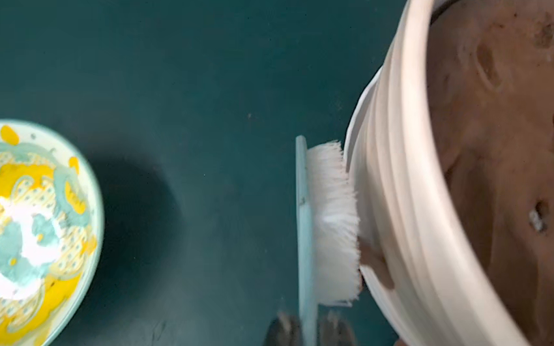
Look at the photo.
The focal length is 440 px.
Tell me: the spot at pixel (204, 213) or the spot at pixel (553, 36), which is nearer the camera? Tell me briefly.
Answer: The spot at pixel (553, 36) is closest.
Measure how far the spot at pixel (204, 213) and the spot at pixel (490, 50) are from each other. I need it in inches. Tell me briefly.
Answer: The distance is about 8 in.
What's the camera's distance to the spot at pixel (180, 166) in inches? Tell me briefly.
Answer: 12 in, roughly.
